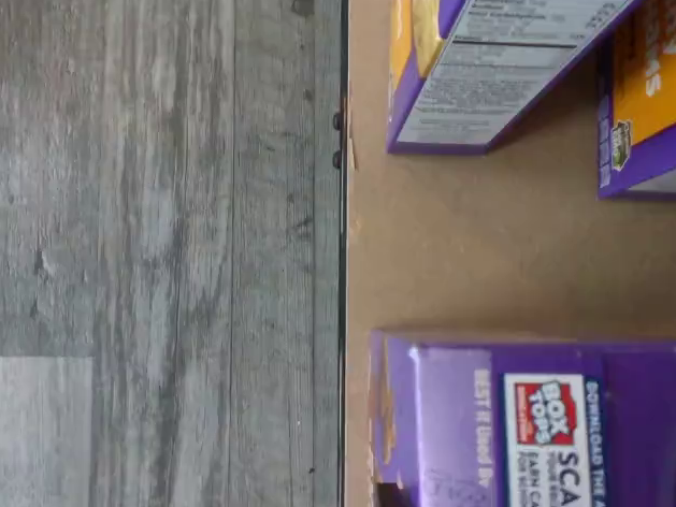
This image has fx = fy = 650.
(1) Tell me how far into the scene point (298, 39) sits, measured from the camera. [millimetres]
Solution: 391 millimetres
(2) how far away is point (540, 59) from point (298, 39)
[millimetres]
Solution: 221 millimetres
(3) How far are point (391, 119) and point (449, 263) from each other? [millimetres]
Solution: 74 millimetres
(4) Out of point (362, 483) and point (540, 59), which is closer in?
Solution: point (540, 59)
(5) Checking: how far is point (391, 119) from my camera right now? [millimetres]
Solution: 292 millimetres
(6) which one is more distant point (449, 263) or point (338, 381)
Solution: point (338, 381)
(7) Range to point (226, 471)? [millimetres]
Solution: 364 millimetres
